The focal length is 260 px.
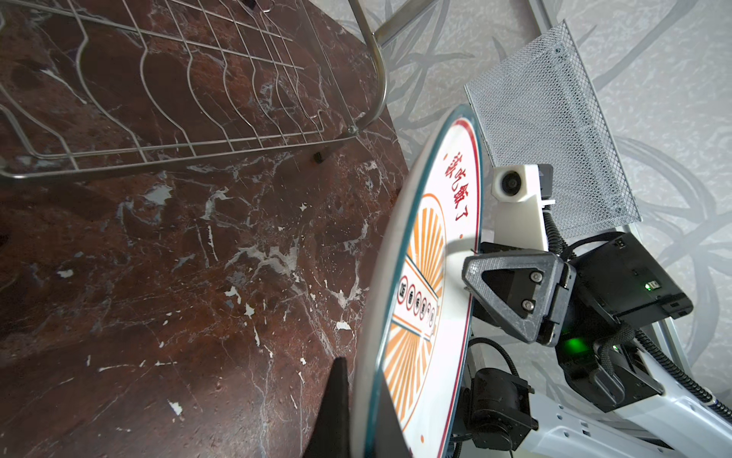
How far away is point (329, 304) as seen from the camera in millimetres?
335

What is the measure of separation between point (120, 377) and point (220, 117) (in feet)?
0.781

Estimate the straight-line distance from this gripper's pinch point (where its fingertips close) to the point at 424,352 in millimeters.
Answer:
68

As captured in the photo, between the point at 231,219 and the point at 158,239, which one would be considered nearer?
the point at 158,239

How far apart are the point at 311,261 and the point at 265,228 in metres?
0.072

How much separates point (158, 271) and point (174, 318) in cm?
3.7

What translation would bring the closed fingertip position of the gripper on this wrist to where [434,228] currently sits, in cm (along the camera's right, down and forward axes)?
(4.2, -5.1, 5.7)

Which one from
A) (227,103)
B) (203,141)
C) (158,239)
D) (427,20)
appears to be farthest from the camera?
(427,20)

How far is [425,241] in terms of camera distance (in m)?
0.140

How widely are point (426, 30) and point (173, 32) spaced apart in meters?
0.608

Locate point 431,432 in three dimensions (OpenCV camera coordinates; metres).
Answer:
(0.040, 0.115, 0.155)

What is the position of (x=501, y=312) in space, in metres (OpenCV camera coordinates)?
(0.099, 0.057, 0.186)

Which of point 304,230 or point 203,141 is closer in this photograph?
point 203,141

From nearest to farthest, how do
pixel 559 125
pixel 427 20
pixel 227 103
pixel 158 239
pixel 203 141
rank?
pixel 158 239 < pixel 203 141 < pixel 227 103 < pixel 559 125 < pixel 427 20

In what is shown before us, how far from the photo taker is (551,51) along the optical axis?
0.506m

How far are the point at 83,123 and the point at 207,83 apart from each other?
12.6 centimetres

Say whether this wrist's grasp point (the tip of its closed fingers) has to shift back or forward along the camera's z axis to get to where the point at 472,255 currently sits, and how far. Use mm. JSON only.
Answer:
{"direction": "forward", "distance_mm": 90}

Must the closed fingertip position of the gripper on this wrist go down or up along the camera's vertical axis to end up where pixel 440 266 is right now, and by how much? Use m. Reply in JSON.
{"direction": "up", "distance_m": 0.027}

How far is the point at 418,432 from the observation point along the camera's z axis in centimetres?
14.0

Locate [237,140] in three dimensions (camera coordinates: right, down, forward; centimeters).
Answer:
(-14.3, -9.2, 28.9)

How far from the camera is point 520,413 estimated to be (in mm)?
342

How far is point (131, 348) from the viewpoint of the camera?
0.591 feet

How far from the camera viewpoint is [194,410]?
0.198 metres

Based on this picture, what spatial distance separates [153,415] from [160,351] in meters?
0.038

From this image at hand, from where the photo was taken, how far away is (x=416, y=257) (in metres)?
0.129

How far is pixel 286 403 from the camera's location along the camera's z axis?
255 mm

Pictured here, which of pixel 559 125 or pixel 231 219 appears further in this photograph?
pixel 559 125
